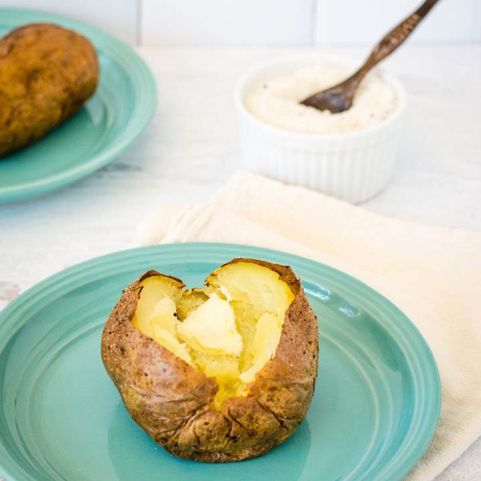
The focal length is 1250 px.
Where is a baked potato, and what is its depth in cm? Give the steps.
Location: (215, 359)
Edges: (103, 361), (317, 357)
Span in the image = sqrt((317 - 103)^2 + (361 - 357)^2) = 214 px
True span ≈ 8.3 cm
Distance = focal length * true span / span in the image = 1250 * 8.3 / 214 = 48.5 cm
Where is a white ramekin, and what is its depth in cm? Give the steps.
Location: (316, 152)
Edges: (239, 113), (393, 168)
Span in the image = sqrt((393 - 239)^2 + (168 - 113)^2) = 164 px
True span ≈ 8.8 cm
Distance = focal length * true span / span in the image = 1250 * 8.8 / 164 = 67.1 cm
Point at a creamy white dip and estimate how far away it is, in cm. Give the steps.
Location: (314, 120)
Edges: (245, 101), (396, 101)
Span in the image = 396 - 245 = 151 px
True span ≈ 8.3 cm
Distance = focal length * true span / span in the image = 1250 * 8.3 / 151 = 68.7 cm
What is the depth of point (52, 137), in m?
0.722
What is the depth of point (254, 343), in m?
0.495
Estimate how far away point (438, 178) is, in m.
0.715
